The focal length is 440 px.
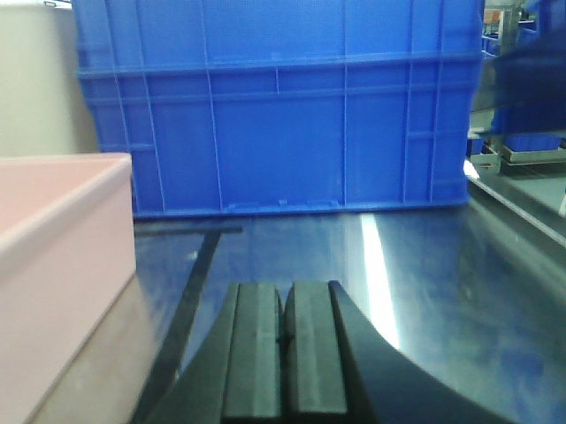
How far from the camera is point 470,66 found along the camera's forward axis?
1.446ft

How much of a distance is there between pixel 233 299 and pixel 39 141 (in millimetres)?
438

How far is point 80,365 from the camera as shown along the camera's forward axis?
273 mm

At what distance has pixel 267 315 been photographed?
0.306ft

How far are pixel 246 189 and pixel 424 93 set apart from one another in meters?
0.21

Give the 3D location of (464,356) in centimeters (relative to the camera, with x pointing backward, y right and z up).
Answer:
(-26.8, 11.0, -9.7)

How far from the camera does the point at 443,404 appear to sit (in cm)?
6.2

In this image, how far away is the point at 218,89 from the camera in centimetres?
44.9

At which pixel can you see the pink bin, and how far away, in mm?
[53,266], 251 mm

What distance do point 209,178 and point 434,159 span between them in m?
0.25

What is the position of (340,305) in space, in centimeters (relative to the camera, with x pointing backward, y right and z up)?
(-9.7, 1.3, -2.4)

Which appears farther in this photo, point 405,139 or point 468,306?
point 405,139

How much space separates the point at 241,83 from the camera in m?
0.45

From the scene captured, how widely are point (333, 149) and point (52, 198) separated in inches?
10.77

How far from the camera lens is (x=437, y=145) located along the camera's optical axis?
0.47m

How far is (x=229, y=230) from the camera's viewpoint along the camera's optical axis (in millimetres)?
469

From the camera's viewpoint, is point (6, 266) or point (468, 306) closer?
point (6, 266)

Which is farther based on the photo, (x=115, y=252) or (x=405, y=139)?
(x=405, y=139)
